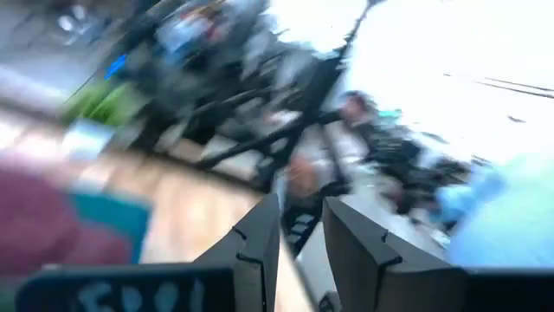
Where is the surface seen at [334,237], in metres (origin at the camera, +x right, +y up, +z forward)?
(0.018, -0.025, 0.089)

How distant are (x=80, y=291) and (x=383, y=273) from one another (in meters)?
0.054

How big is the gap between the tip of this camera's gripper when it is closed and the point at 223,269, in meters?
0.076

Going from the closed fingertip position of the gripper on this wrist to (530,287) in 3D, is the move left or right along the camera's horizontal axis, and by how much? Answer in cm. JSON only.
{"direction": "right", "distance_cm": 2.3}

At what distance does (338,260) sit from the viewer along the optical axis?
86mm

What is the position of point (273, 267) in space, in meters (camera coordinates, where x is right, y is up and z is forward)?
(-0.002, -0.030, 0.079)

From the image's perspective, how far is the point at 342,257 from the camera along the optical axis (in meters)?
0.083

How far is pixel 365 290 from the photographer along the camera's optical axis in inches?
2.67

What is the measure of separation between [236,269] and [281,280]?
519 millimetres

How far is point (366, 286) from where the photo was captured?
0.221 feet

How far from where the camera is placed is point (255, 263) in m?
0.059

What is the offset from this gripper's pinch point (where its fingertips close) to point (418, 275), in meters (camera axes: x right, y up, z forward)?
(0.014, -0.001, -0.062)

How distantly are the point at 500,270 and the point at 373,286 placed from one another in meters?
0.032

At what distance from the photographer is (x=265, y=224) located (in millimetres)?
78

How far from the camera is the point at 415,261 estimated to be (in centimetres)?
6.0

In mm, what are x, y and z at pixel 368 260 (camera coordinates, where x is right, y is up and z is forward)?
(21, -24, 66)

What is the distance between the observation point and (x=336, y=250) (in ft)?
0.288

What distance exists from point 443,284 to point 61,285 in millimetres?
53

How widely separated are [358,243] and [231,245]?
0.104 feet

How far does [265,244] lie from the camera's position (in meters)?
0.067

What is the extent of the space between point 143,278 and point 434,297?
4.3 centimetres
